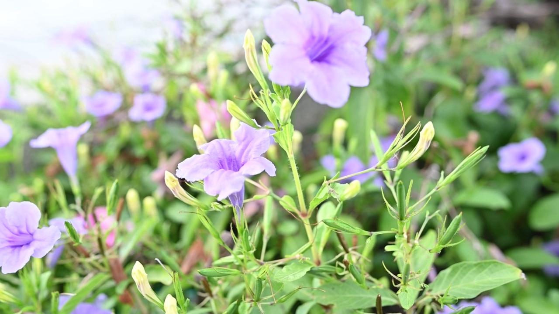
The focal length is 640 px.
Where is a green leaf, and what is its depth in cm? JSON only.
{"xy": [473, 278], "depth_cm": 34.3}
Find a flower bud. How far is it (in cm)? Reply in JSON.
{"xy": [253, 59], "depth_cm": 31.3}
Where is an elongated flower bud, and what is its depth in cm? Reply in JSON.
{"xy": [145, 285], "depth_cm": 32.0}
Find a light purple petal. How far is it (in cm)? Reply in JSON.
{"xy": [286, 25], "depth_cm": 29.5}
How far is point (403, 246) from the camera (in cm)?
32.9
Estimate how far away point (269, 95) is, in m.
0.31
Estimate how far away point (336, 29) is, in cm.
30.9
